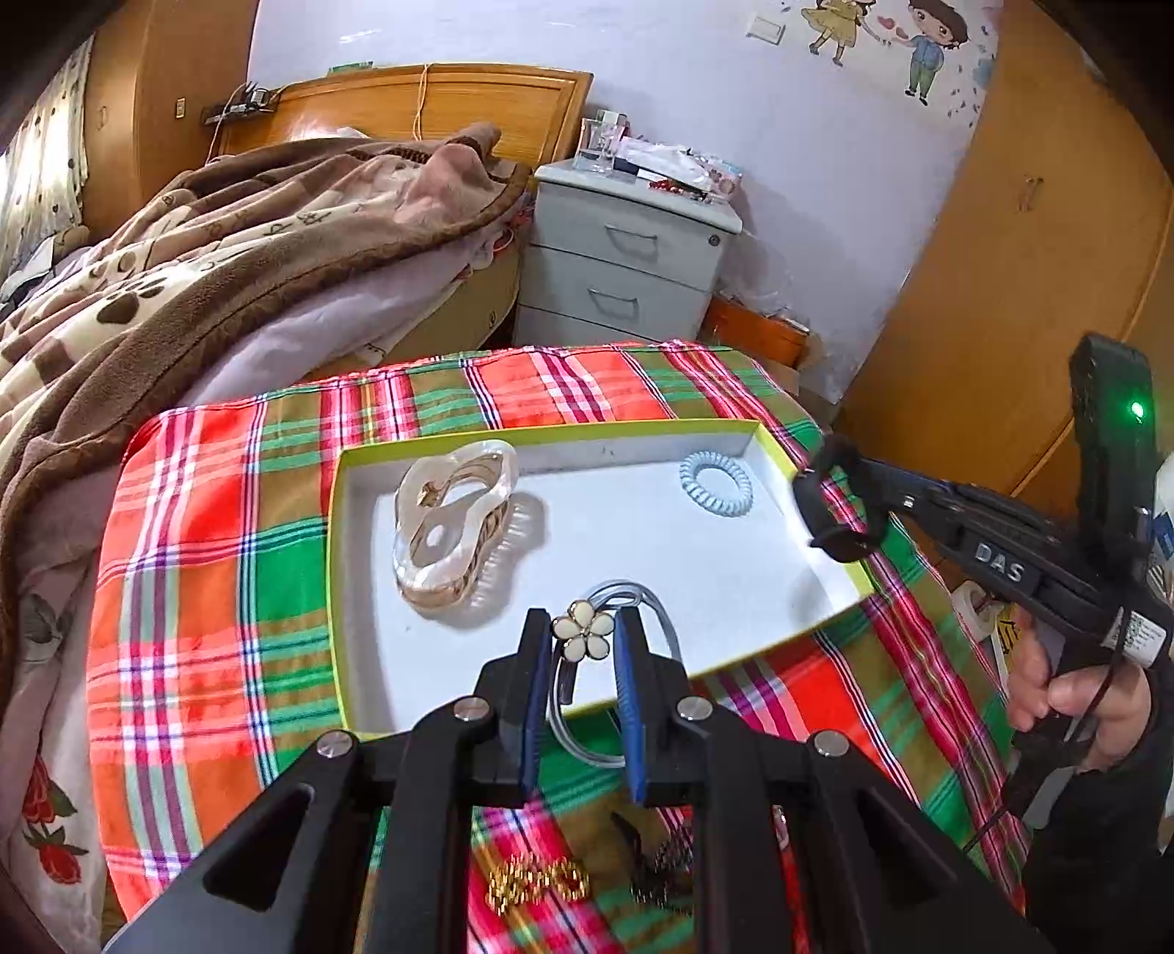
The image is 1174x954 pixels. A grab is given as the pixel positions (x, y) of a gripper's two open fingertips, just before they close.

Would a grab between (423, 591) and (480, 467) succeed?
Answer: No

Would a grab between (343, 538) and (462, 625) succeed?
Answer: No

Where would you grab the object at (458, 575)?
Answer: [[393, 508], [515, 545]]

